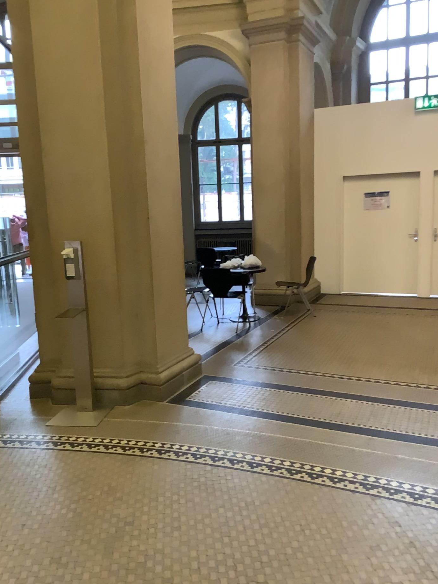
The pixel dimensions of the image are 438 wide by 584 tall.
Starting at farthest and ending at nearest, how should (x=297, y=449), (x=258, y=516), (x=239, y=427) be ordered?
(x=239, y=427) → (x=297, y=449) → (x=258, y=516)

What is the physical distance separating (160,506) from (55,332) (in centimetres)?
212

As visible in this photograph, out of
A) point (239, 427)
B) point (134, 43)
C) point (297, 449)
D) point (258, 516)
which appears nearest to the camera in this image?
point (258, 516)

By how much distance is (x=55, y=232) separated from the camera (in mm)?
4062

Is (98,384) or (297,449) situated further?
(98,384)

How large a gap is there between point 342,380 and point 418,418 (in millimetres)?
879

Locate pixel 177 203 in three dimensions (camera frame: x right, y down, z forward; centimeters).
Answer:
(-36, -78, 445)

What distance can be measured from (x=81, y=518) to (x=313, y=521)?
1170 millimetres

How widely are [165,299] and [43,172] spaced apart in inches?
55.3

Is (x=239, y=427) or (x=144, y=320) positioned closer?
(x=239, y=427)

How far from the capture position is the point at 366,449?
3.22 m

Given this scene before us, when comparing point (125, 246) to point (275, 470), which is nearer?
point (275, 470)

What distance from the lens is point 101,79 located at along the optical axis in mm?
3848

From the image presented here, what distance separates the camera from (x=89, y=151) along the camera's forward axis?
3897 millimetres

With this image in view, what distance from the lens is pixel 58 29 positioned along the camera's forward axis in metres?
3.79

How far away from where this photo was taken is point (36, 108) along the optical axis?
3918mm

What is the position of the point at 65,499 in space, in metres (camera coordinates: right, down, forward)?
(-0.84, 1.13, 2.78)

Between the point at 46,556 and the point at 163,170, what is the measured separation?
2.93 metres

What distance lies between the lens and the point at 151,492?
111 inches

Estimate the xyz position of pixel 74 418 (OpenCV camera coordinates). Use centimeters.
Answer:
(-109, 95, 385)

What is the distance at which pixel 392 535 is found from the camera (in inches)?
94.4

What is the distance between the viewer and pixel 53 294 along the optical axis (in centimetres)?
423

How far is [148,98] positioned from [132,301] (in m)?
1.63
